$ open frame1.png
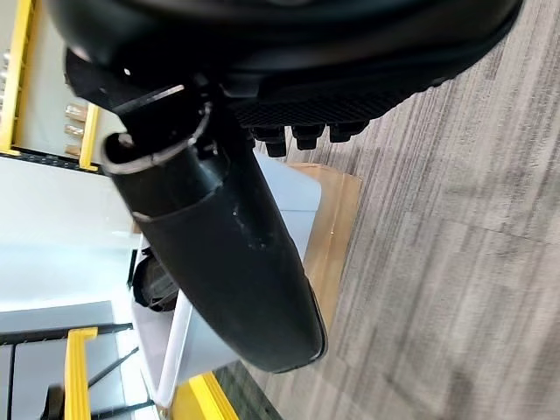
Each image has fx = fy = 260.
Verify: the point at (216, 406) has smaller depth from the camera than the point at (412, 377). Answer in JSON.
{"answer": false}
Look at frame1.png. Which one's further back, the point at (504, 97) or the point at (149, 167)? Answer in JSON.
{"answer": "point at (504, 97)"}
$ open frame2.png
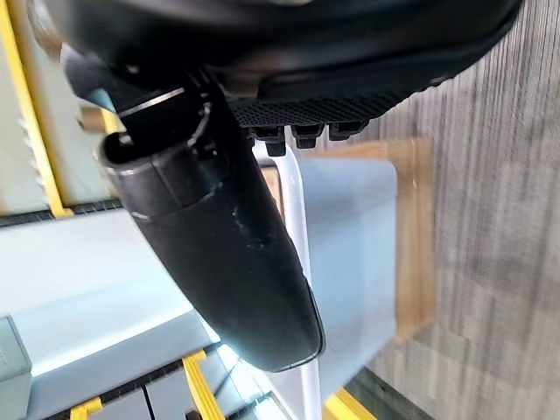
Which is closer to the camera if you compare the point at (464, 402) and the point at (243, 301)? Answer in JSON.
{"answer": "point at (243, 301)"}
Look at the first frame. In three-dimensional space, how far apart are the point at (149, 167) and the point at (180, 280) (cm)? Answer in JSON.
{"answer_cm": 3.5}
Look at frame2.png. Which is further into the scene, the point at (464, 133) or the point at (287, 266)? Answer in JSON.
{"answer": "point at (464, 133)"}
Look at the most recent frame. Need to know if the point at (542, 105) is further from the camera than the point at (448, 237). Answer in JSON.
{"answer": false}
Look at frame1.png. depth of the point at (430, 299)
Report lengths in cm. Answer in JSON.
{"answer_cm": 61.7}
